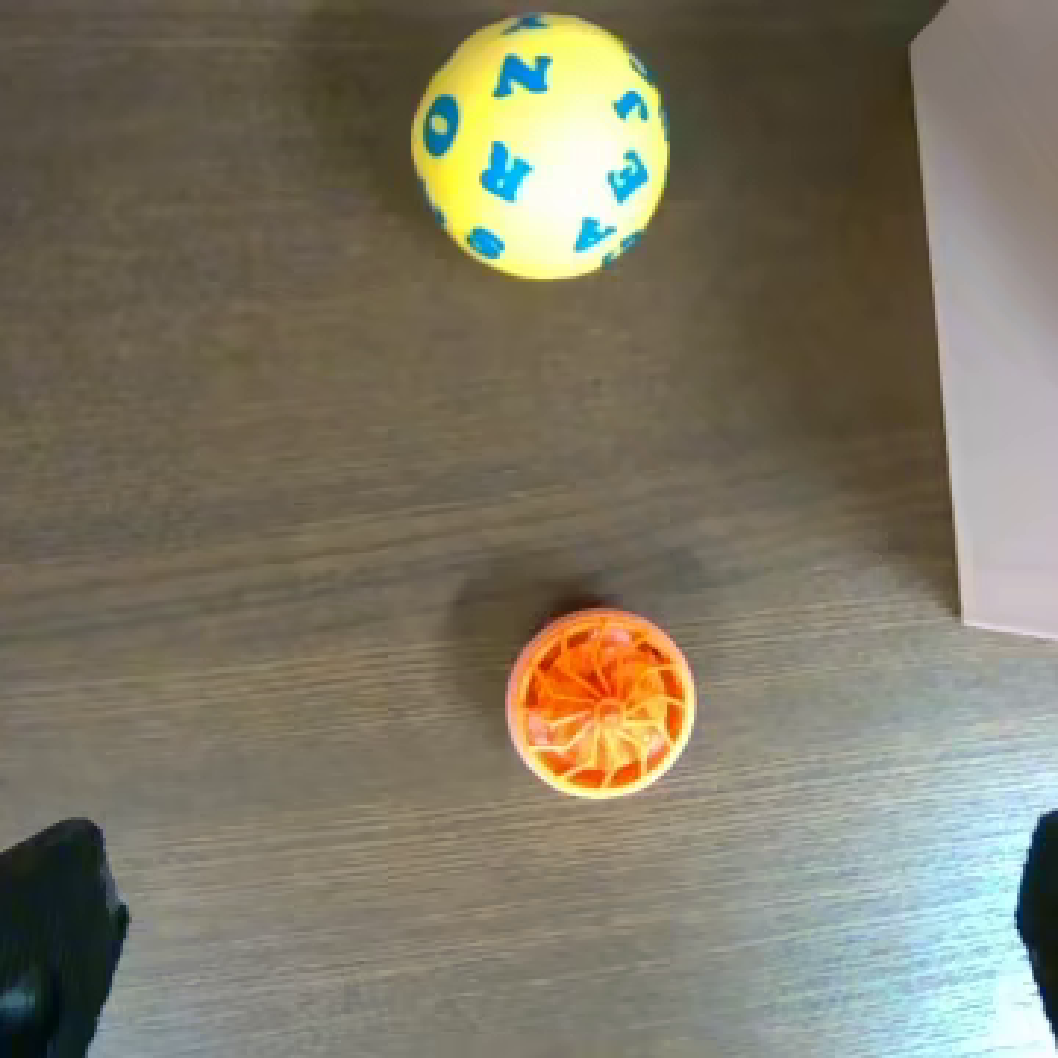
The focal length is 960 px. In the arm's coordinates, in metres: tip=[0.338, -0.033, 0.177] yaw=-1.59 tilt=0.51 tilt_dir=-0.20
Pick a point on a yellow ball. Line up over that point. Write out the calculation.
Yellow ball: pixel (539, 121)
Spot straight below the gripper: (513, 683)
Gap right in the image ≈ 0.002 m
Gap up in the image ≈ 0.136 m
Image right, in the arm's axes = (cos(yaw), sin(yaw)) = (cos(-1.59), sin(-1.59)) = (-0.019, -1.000)
Image up, in the arm's axes = (-sin(yaw), cos(yaw)) = (1.000, -0.019)
Move = gap right × image right + gap up × image up = 0.002 × (-0.019, -1.000) + 0.136 × (1.000, -0.019) = (0.136, -0.005) m
New position = tip + move = (0.338, -0.033) + (0.136, -0.005) = (0.474, -0.038) m
Length of the move = √(0.136² + (-0.005)²) = 0.136 m
Lined up before moving (within 0.02 m)? 0.136 ≥ 0.02, so no
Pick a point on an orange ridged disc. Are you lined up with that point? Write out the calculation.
Orange ridged disc: pixel (598, 703)
Spot straight below the gripper: (513, 683)
Gap right in the image ≈ 0.022 m
Gap up in the image ≈ -0.005 m
Image right, in the arm's axes = (cos(yaw), sin(yaw)) = (cos(-1.59), sin(-1.59)) = (-0.019, -1.000)
Image up, in the arm's axes = (-sin(yaw), cos(yaw)) = (1.000, -0.019)
Move = gap right × image right + gap up × image up = 0.022 × (-0.019, -1.000) + (-0.005) × (1.000, -0.019) = (-0.005, -0.022) m
New position = tip + move = (0.338, -0.033) + (-0.005, -0.022) = (0.333, -0.055) m
Length of the move = √((-0.005)² + (-0.022)²) = 0.023 m
Lined up (within 0.02 m)? 0.023 ≥ 0.02, so no
